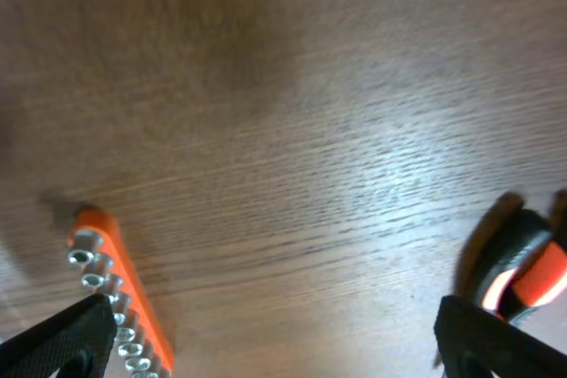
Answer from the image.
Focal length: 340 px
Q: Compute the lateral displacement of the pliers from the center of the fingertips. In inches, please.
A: 5.6 right
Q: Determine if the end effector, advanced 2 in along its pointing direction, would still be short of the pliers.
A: yes
